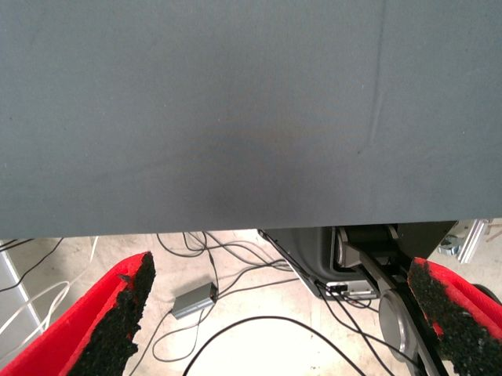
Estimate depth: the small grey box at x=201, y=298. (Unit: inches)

Roughly 55 in from the viewpoint.

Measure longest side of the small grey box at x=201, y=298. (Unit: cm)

It measures roughly 23 cm.

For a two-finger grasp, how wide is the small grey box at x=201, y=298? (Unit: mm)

Maybe 95 mm.

